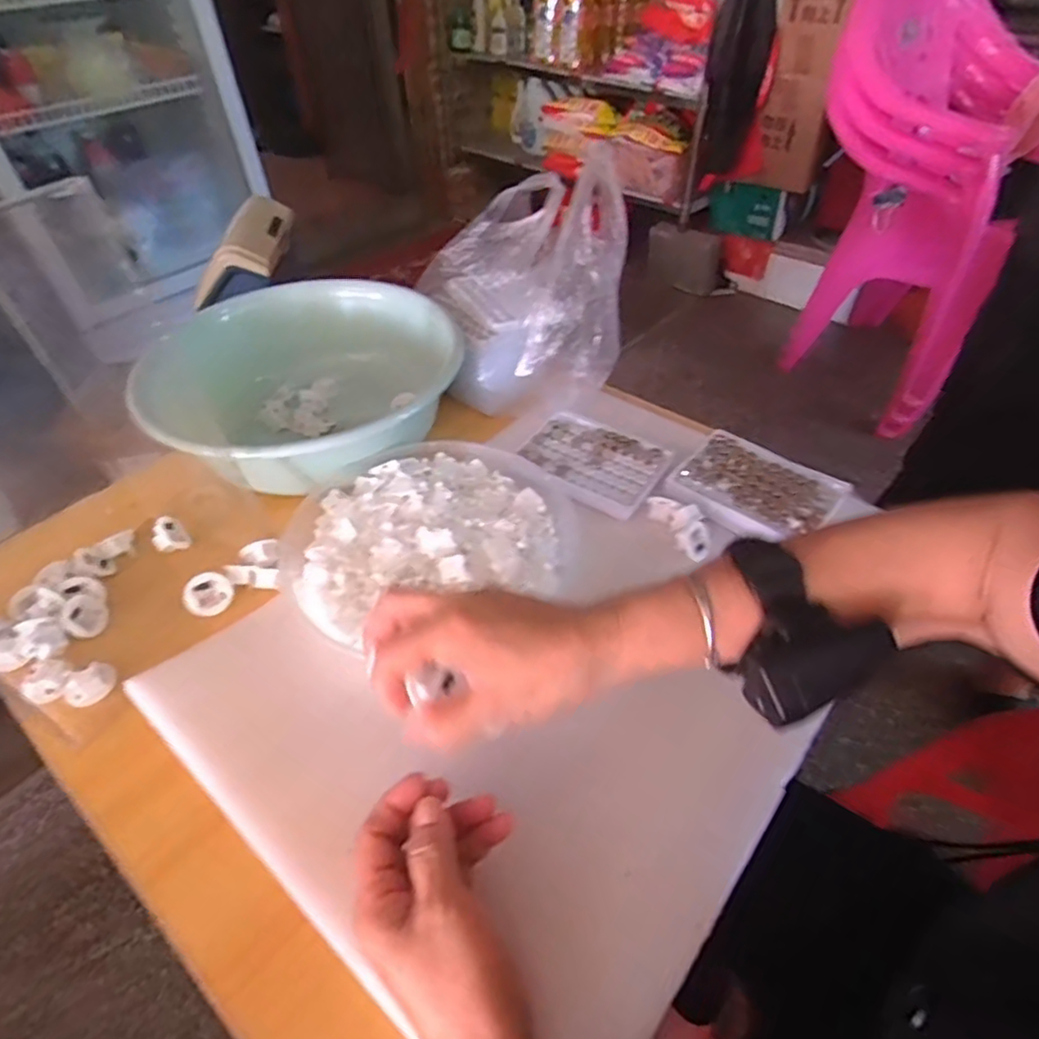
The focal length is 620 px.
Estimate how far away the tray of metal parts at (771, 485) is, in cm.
53.9
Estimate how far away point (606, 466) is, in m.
0.570
